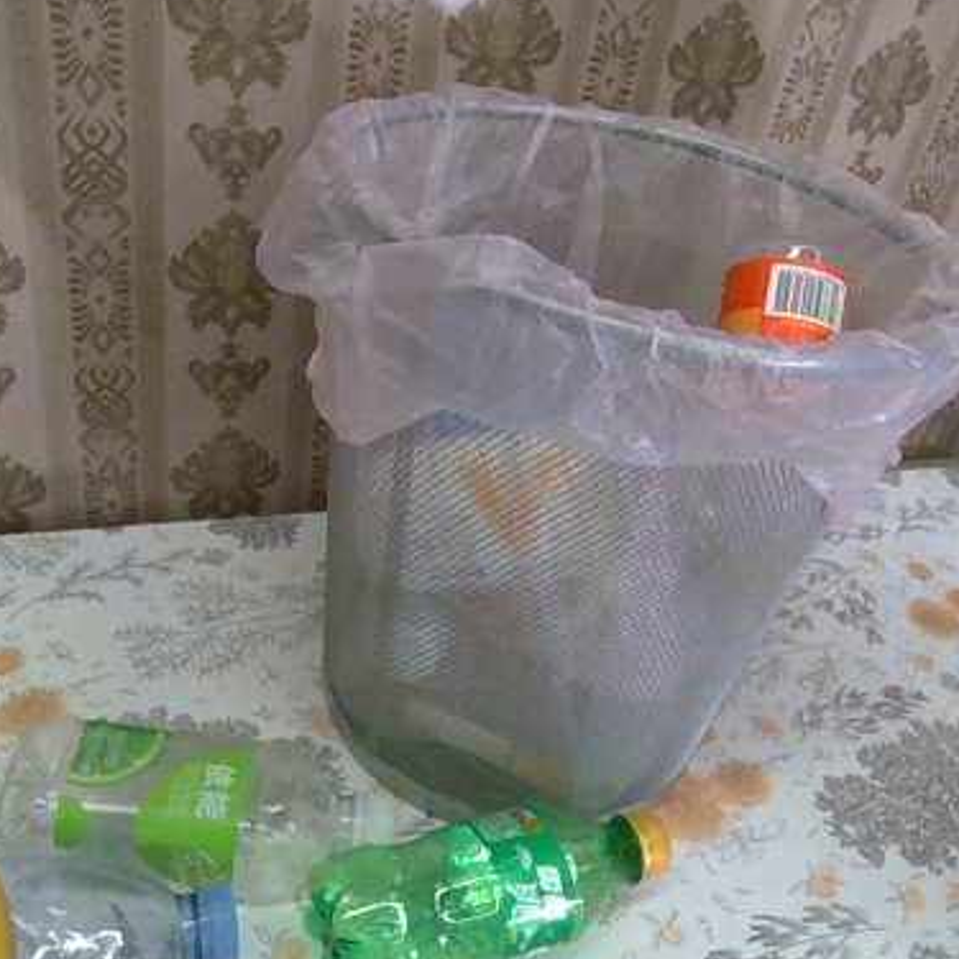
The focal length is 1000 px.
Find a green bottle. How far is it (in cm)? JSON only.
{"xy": [484, 891], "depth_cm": 39.5}
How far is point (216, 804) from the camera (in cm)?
40.6
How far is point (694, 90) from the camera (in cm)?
59.8
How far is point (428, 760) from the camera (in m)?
0.47
